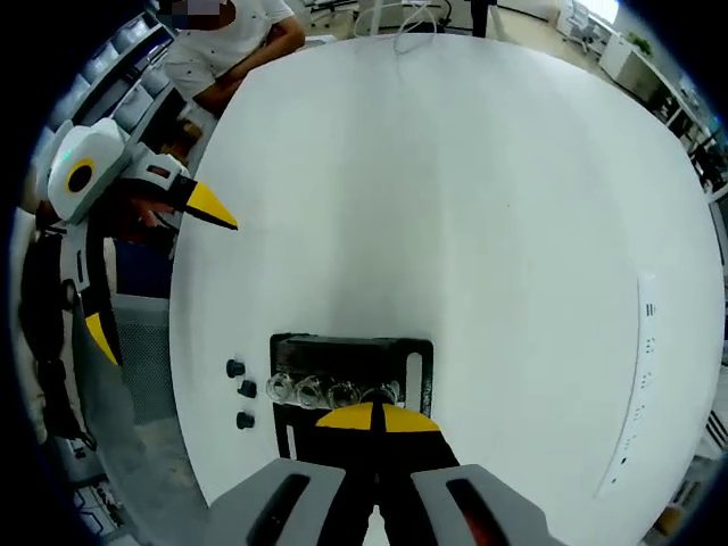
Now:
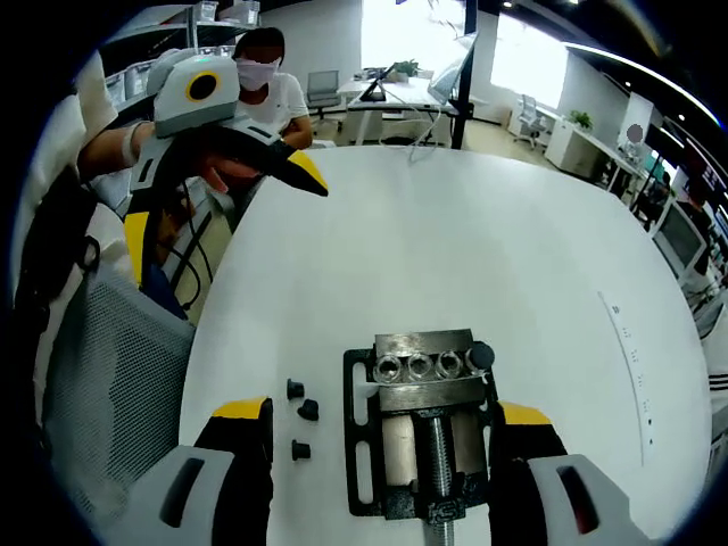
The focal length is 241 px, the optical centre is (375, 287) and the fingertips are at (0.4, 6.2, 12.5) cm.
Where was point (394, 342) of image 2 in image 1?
[291, 355]
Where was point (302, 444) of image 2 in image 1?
[248, 415]
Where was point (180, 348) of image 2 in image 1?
[162, 321]
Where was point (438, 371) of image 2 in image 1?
[327, 404]
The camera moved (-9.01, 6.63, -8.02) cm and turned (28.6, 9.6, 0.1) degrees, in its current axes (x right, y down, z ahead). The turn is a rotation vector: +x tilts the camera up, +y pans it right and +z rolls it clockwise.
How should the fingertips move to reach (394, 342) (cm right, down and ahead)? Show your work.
Match in image 1: (291, 355)
Lens distortion: small
With the camera's turn undone = (291, 355) rotated by (-28.6, -9.6, -0.1) degrees = (199, 541)
Parallax in y = 541 - 342 = 199 px
Pixels from centre = 541 - 287 = 254 px
Depth = (focal length · move down - pixels from centre · move ahead) / parallax = (241 · 6.63 - 254 · (-8.02)) / 199 = (1597.83 - (-2037.08)) / 199 = 3634.91 / 199 = 18.3 cm
Right of the camera = (x - centre x) · depth / focal length = (394 - 375) · 18.3 / 241 = 1.4 cm
Down from the camera = (y - centre y) · depth / focal length = (342 - 287) · 18.3 / 241 = 4.2 cm
Offset = (right, down, depth) - fingertips = (1.4, 4.2, 18.3) - (0.4, 6.2, 12.5) = (1.0, -2.0, 5.8) cm
If I closed now, would that point be between the fingertips? no
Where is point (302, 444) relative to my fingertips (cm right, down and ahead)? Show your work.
Match in image 1: (248, 415)
Lens distortion: too large to triangulate
Depth ≈ 16.1 cm
Right of the camera ≈ -6.0 cm
Down from the camera ≈ 12.8 cm
Offset = (right, down, depth) - fingertips = (-6.0, 12.8, 16.1) - (0.4, 6.2, 12.5) = (-6.4, 6.6, 3.6) cm
If I closed now, would that point be between the fingertips? no
